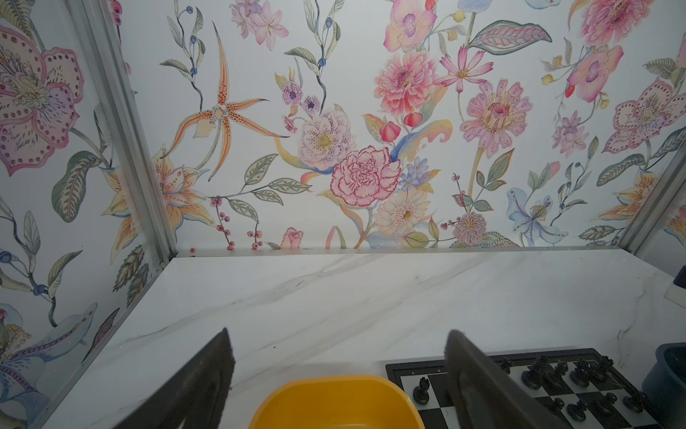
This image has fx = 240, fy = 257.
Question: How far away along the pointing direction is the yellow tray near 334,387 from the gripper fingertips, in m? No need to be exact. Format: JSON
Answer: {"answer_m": 0.09}

